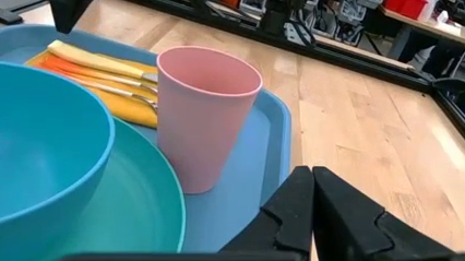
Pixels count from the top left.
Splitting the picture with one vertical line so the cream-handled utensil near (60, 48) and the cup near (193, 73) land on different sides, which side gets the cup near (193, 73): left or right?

Right

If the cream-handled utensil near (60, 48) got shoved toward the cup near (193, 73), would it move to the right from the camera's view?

Yes

